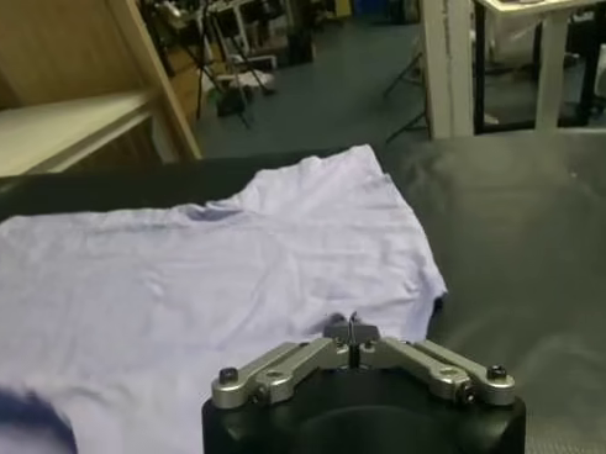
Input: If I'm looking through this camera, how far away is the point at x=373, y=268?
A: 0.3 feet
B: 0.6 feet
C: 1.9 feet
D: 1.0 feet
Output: D
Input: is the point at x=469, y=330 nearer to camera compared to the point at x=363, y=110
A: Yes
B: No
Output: A
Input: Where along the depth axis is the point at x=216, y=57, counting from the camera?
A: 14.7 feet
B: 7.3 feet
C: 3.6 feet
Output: A
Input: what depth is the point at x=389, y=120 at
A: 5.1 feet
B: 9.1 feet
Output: B
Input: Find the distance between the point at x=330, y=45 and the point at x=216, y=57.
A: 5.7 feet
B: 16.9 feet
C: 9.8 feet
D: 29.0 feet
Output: A
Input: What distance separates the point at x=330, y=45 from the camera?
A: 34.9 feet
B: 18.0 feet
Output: B
